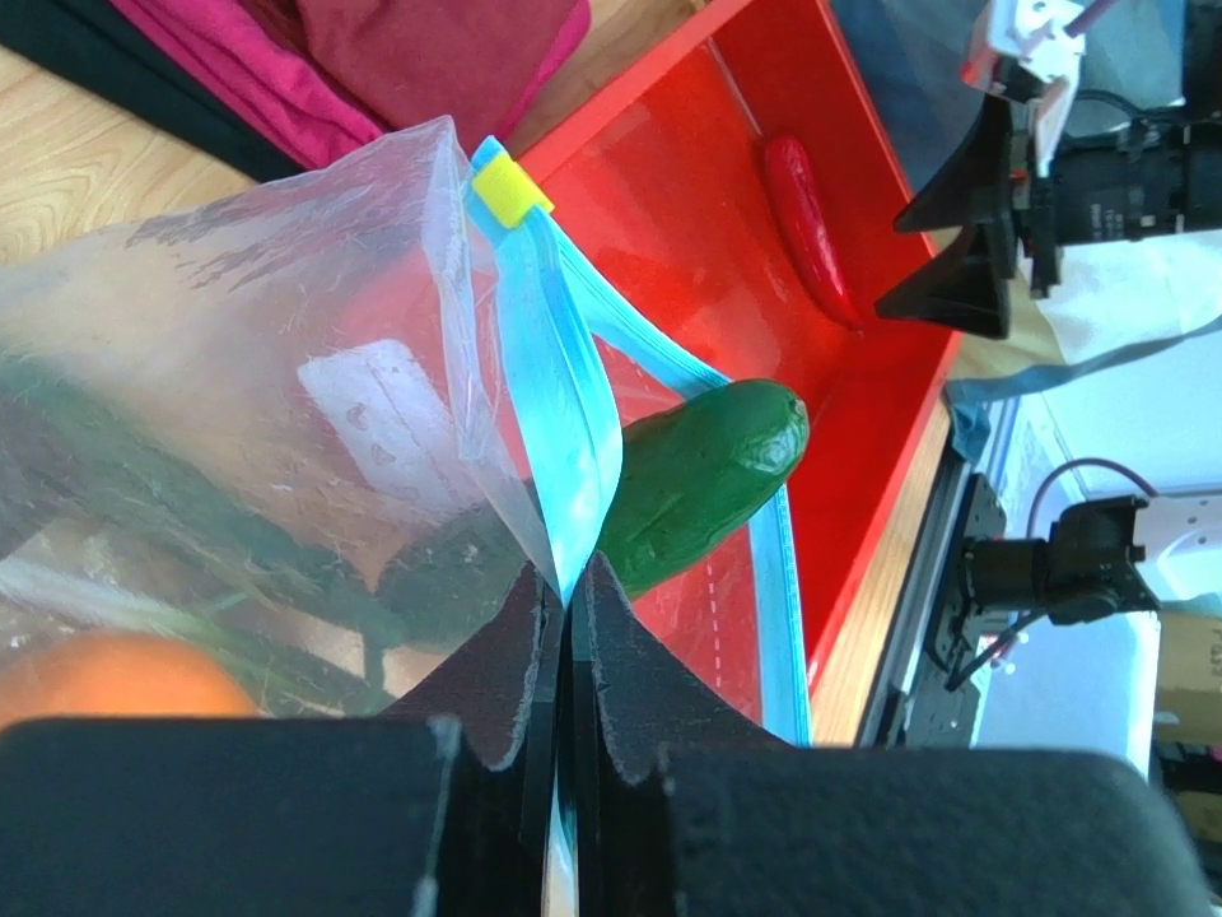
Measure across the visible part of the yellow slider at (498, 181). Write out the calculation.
True size ≈ 1.5 cm
Edges: (482, 164), (528, 214)
Size in the image = √((528 − 482)² + (214 − 164)²) = 68 px
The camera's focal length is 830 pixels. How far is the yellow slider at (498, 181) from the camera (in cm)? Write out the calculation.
Depth = focal length × true size ÷ size in the image = 830 × 1.5 ÷ 68 = 18.3 cm
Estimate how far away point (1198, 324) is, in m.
0.63
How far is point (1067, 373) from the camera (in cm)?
69.8
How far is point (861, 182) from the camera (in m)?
0.57
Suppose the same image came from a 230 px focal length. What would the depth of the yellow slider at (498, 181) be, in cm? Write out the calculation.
Depth = focal length × true size ÷ size in the image = 230 × 1.5 ÷ 68 = 5.1 cm
